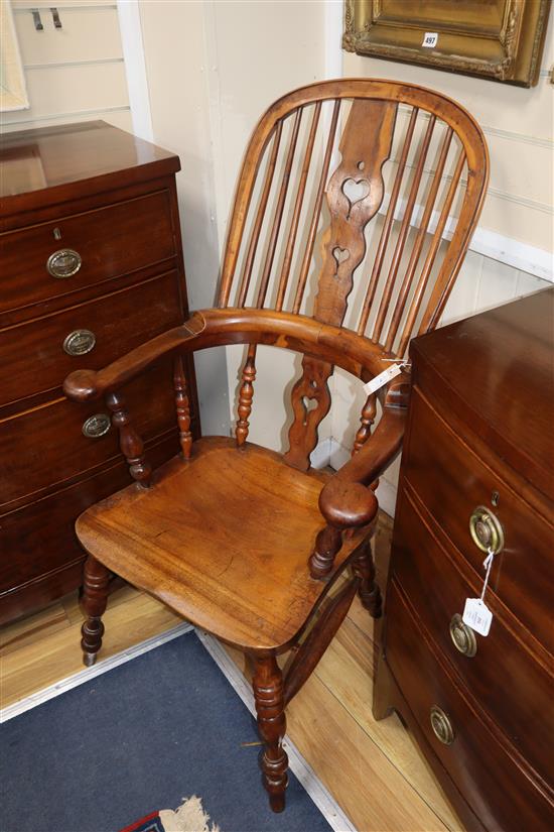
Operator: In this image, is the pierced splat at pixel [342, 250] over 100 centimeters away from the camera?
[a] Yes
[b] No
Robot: [a]
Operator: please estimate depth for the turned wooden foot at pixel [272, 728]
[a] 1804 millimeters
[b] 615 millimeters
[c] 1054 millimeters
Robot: [a]
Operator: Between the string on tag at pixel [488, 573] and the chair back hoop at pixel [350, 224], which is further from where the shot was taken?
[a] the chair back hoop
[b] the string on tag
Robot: [a]
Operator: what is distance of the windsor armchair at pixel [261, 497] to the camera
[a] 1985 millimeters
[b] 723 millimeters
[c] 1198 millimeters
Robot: [a]
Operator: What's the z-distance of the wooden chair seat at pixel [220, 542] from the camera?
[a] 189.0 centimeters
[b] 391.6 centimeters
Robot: [a]
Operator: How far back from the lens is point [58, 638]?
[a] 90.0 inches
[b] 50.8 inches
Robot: [a]
